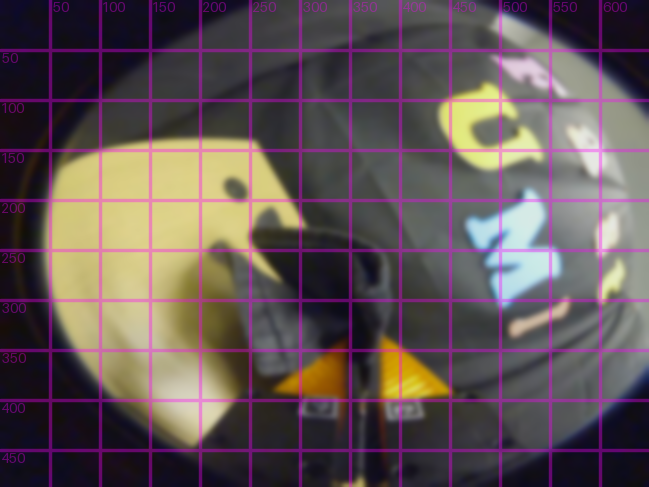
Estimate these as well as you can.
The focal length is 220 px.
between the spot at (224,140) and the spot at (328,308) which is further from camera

That's the spot at (224,140).

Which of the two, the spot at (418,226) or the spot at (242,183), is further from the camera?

The farther one is the spot at (418,226).

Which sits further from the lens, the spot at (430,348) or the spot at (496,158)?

the spot at (430,348)

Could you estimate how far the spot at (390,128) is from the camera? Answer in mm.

Somewhere near 602 millimetres.

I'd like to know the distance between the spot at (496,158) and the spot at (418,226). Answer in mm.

roughly 400 millimetres

